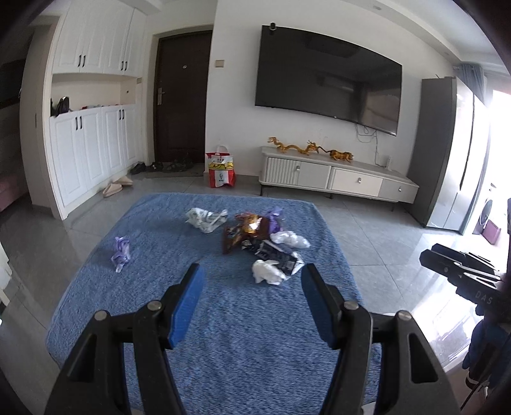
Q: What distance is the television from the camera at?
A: 141.5 centimetres
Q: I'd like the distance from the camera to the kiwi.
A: no kiwi in view
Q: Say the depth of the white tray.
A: no white tray visible
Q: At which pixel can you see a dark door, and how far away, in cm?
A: [182, 96], 214.0 centimetres
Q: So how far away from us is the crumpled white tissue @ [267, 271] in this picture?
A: 33.2 centimetres
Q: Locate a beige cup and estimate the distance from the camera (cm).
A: no beige cup in view
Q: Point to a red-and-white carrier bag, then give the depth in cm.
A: [220, 171], 177.0 centimetres
